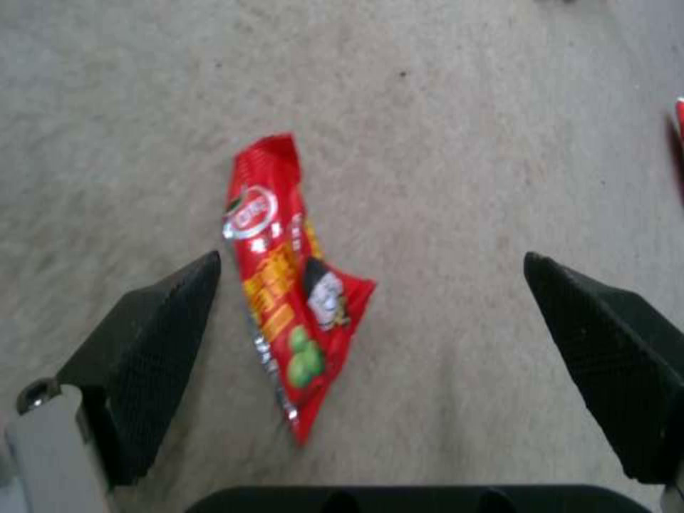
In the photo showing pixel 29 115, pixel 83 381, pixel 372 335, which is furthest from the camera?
pixel 372 335

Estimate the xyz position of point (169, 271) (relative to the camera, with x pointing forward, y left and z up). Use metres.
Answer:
(0.120, 0.060, -0.004)

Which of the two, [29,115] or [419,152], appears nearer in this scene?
[29,115]

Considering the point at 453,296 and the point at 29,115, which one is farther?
the point at 453,296

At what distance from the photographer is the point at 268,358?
12.5 cm

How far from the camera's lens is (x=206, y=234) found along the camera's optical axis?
12.9 cm

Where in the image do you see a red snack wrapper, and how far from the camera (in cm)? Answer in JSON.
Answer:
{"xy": [291, 301], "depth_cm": 12.6}

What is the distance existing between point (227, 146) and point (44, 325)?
74 mm

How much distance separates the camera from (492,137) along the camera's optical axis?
219 mm

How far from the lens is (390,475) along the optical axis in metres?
0.144

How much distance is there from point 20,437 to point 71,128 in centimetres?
8.6

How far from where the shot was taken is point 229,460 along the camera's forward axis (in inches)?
4.64

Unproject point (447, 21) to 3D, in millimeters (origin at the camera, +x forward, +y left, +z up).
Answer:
(222, -68, 113)

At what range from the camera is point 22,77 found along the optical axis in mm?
111

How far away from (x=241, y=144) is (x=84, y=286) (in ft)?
0.219

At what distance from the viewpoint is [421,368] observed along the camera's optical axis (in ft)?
0.528

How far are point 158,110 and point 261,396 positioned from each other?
0.291ft

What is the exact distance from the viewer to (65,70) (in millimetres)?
117
